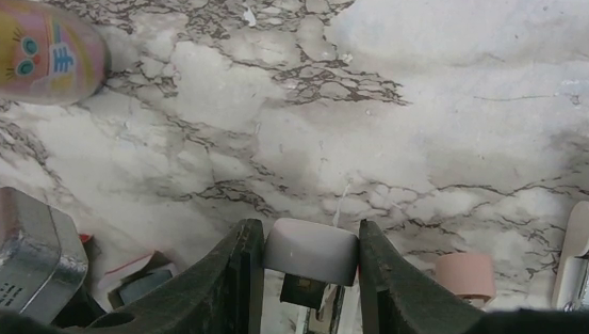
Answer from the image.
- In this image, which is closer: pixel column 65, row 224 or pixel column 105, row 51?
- Of pixel column 105, row 51 and pixel column 65, row 224, the one nearer the lens is pixel column 65, row 224.
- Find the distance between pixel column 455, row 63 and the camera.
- Pixel column 455, row 63 is at a depth of 0.223 meters.
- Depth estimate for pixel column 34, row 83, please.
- The picture puts pixel column 34, row 83 at a depth of 0.217 meters.
